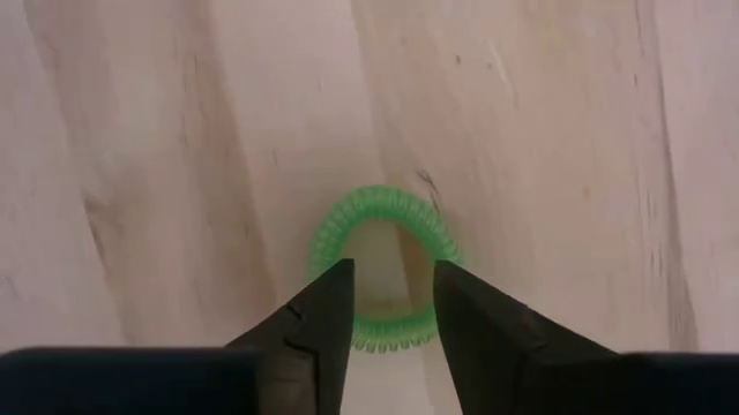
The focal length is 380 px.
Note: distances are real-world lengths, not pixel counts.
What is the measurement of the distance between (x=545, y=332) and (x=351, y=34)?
0.309ft

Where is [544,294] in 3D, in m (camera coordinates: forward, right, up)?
(0.123, 0.059, -0.028)

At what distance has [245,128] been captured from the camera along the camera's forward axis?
11.2 centimetres

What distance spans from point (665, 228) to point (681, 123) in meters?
0.034

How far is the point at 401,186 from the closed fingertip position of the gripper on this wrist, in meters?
0.027

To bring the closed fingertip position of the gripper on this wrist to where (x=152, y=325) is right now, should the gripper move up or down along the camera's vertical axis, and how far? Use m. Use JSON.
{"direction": "down", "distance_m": 0.018}

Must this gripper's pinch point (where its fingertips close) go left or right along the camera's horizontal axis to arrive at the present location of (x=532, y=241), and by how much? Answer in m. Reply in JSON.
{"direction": "right", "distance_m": 0.044}

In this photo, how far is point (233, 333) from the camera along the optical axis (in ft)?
0.391

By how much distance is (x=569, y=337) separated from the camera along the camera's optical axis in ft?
0.205

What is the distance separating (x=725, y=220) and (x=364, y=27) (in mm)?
135

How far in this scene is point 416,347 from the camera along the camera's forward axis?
4.74 inches

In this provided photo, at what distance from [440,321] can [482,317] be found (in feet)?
0.091

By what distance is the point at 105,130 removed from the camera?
110 millimetres

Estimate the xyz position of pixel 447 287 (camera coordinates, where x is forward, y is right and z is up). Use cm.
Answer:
(9.2, 2.0, -1.9)

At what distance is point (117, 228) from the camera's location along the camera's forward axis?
0.114 m

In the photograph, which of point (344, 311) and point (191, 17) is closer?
point (344, 311)

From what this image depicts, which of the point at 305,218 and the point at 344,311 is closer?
the point at 344,311

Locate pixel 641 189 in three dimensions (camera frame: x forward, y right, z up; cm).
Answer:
(12.1, 9.0, 0.7)

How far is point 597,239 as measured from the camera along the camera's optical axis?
122 millimetres

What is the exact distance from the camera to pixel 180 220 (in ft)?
0.376

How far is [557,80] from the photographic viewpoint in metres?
0.116

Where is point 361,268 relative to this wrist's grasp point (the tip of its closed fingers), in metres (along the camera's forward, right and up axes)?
(0.007, -0.012, 0.001)

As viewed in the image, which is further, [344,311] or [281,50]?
[281,50]

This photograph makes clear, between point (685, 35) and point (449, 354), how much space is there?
123mm

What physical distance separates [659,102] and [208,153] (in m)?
0.143
